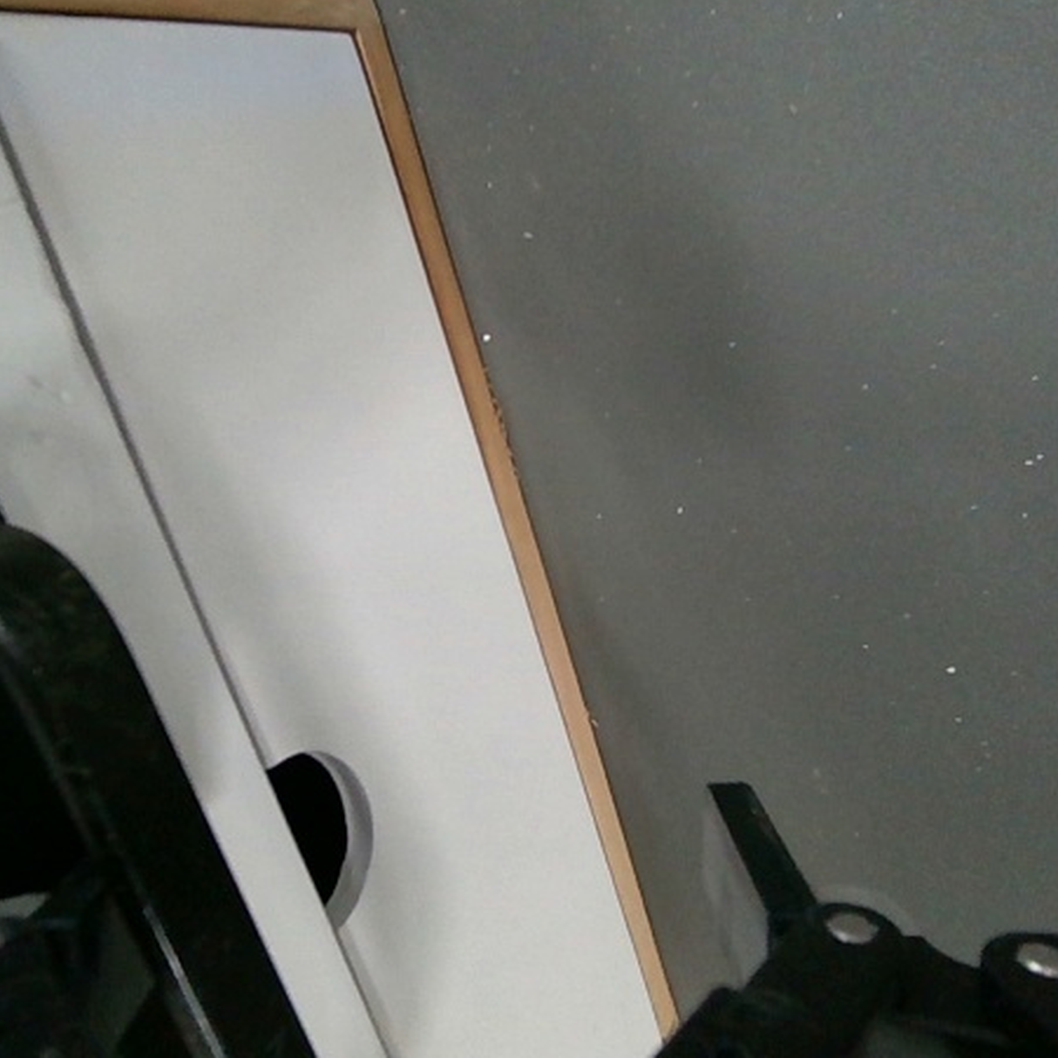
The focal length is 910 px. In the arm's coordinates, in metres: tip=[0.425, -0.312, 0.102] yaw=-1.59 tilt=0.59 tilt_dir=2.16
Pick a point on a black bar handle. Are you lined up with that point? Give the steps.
Black bar handle: pixel (59, 709)
Going straight down, the gripper lands at: (665, 585)
Error right in the image ≈ -0.022 m
Error up in the image ≈ 0.056 m, ignoring height (the point only appears below the landing spot because of the viewpoint)
Image right, in the arm's axes = (cos(yaw), sin(yaw)) = (cos(-1.59), sin(-1.59)) = (-0.019, -1.000)
Image up, in the arm's axes = (-sin(yaw), cos(yaw)) = (1.000, -0.019)
Move = error right * image right + error up * image up = -0.022 * (-0.019, -1.000) + 0.056 * (1.000, -0.019) = (0.056, 0.021) m
Goal = tip + move = (0.425, -0.312) + (0.056, 0.021) = (0.481, -0.291) m
Distance to move = sqrt(0.056^2 + 0.021^2) = 0.060 m
Lined up (within 0.02 m)? 0.060 >= 0.02, so no
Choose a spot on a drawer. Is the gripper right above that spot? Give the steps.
Drawer: pixel (294, 568)
Going straight down, the gripper lands at: (665, 585)
Error right in the image ≈ -0.047 m
Error up in the image ≈ 0.037 m
Image right, in the arm's axes = (cos(yaw), sin(yaw)) = (cos(-1.59), sin(-1.59)) = (-0.019, -1.000)
Image up, in the arm's axes = (-sin(yaw), cos(yaw)) = (1.000, -0.019)
Move = error right * image right + error up * image up = -0.047 * (-0.019, -1.000) + 0.037 * (1.000, -0.019) = (0.038, 0.046) m
Goal = tip + move = (0.425, -0.312) + (0.038, 0.046) = (0.463, -0.266) m
Distance to move = sqrt(0.038^2 + 0.046^2) = 0.060 m
Lined up (within 0.02 m)? 0.060 >= 0.02, so no
